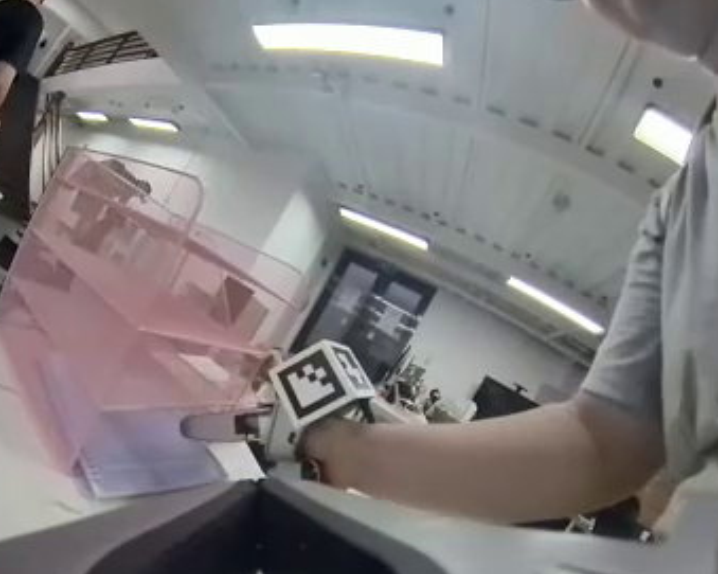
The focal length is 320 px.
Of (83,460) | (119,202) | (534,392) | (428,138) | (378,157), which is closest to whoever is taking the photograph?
(83,460)

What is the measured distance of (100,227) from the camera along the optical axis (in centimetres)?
24.8

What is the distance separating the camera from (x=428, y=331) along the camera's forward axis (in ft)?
17.143

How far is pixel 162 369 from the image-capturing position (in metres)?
0.246

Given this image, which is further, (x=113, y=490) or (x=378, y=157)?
(x=378, y=157)

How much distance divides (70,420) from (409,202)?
13.986 feet

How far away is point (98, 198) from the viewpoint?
262 millimetres

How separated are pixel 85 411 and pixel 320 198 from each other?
14.878 feet

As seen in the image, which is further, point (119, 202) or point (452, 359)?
point (452, 359)

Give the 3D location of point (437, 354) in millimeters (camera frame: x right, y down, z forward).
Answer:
(1242, 1026, 5115)

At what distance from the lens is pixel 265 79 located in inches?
107.24

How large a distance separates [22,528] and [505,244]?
172.64 inches

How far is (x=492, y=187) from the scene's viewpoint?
3.130 m

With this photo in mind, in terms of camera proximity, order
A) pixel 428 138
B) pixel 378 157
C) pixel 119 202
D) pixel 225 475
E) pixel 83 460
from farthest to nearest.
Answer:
pixel 378 157
pixel 428 138
pixel 225 475
pixel 119 202
pixel 83 460

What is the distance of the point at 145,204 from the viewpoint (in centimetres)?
23.7

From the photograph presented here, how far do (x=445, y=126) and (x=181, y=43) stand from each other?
101.82 inches

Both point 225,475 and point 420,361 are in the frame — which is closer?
point 225,475

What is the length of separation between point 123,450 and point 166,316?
171mm

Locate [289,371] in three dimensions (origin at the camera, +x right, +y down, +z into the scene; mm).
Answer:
(-66, 83, 303)

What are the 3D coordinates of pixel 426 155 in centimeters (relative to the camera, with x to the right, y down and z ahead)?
(68.7, -125.4, 316.3)

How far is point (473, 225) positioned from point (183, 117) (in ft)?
13.855

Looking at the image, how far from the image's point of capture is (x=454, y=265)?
470.5 cm

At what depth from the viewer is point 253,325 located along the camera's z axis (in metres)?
0.362
